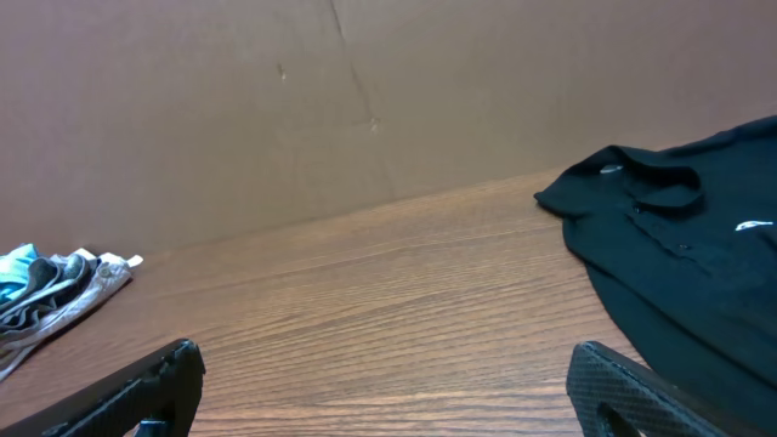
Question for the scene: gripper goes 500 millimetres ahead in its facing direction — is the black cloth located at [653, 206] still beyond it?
No.

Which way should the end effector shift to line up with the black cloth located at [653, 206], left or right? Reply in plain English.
Right!

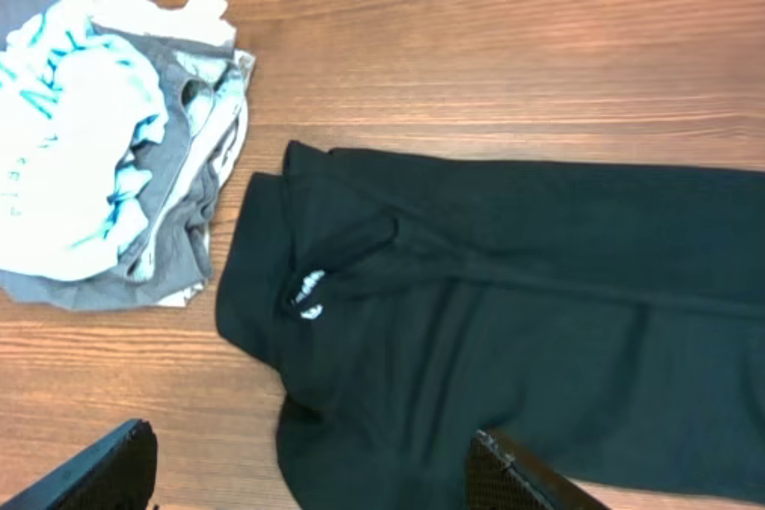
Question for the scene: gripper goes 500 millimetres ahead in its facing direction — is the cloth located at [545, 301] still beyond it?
No.

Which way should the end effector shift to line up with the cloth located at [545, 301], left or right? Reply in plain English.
Right!

